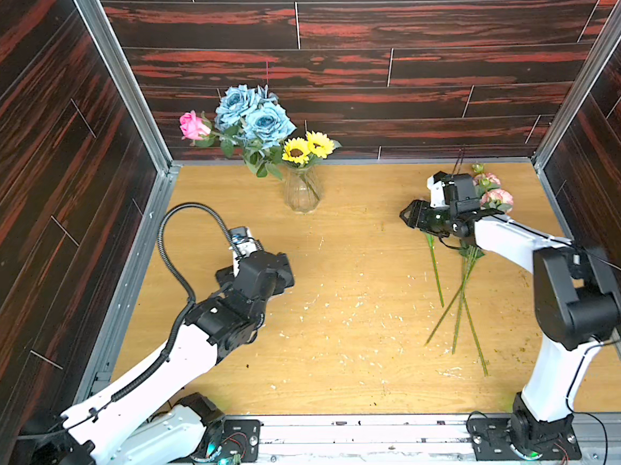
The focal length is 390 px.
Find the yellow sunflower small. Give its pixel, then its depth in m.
(320, 144), 0.962 m
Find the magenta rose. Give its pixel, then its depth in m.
(193, 127), 0.744 m
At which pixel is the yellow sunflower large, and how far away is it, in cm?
(295, 150), 96.4 cm
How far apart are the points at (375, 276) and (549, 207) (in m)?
0.55
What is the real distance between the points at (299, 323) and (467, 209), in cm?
45.6
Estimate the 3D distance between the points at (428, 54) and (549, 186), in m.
0.60
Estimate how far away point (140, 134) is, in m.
1.13
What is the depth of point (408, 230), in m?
1.07
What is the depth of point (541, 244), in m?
0.57
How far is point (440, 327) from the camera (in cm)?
89.8
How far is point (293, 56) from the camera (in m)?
0.96
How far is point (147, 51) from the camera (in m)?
0.97
